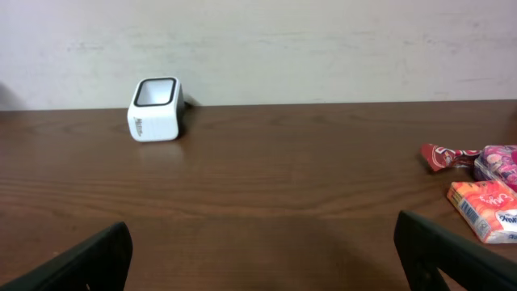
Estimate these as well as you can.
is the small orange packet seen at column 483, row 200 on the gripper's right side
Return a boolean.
True
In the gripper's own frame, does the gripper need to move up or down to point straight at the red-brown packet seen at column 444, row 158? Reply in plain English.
To aim directly at the red-brown packet seen at column 444, row 158, the end effector must shift, in its own frame, down.
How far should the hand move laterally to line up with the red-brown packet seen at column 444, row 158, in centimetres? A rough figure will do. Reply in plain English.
The left/right displacement of the red-brown packet seen at column 444, row 158 relative to the tool tip is 26cm right.
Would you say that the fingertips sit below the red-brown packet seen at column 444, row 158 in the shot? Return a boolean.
True.
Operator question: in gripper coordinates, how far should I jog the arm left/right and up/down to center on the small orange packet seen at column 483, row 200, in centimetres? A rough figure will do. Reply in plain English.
Aligning the claw with the small orange packet seen at column 483, row 200 in the gripper's frame takes 25cm right and 11cm down.
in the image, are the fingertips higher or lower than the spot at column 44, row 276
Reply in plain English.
In the image, the fingertips appear higher than the spot at column 44, row 276.
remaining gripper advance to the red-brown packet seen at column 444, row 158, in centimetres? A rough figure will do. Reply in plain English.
In the pointing direction, the distance still to close between the jaws and the red-brown packet seen at column 444, row 158 is 25cm.
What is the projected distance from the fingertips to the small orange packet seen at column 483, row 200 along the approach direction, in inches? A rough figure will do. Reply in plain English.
In the gripper's forward direction, the gap from the tips to the small orange packet seen at column 483, row 200 measures 7in.
